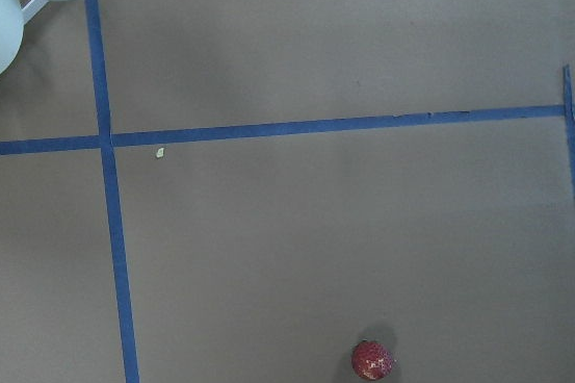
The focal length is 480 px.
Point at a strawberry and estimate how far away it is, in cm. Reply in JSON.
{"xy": [372, 360], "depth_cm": 36.8}
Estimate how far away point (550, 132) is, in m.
0.426
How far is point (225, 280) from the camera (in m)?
0.378
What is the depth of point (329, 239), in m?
0.392
